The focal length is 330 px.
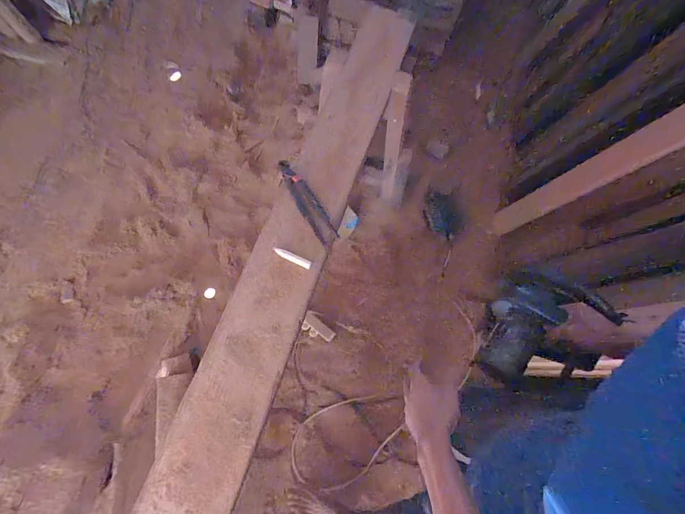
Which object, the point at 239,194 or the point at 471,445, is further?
the point at 239,194

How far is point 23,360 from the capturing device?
4.138ft

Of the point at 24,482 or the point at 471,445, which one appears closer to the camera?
the point at 471,445

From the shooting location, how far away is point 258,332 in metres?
0.603

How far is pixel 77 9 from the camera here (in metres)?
1.892

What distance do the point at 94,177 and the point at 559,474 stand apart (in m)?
1.996

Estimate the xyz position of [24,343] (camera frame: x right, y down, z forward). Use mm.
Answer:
(-1269, 342, 1306)

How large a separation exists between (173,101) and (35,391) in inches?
55.27

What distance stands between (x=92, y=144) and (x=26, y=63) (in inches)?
24.30

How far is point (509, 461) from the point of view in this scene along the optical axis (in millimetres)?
432

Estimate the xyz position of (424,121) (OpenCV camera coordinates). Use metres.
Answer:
(0.270, -0.453, 1.094)

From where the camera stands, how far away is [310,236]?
67.9 cm

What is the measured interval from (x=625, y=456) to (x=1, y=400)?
184.2cm

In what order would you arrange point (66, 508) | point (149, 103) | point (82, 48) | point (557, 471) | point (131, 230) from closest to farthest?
point (557, 471) < point (66, 508) < point (131, 230) < point (149, 103) < point (82, 48)

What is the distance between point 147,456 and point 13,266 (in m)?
1.122

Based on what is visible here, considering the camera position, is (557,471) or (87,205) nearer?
(557,471)

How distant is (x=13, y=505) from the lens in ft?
3.281

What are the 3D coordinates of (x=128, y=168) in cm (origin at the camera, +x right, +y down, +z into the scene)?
(-108.2, -44.7, 164.7)

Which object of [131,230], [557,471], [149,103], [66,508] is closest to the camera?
[557,471]

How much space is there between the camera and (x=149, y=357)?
1.237m

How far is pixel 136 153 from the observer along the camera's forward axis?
1.653 metres

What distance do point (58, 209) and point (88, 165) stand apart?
0.813ft

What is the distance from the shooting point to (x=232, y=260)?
1463 mm
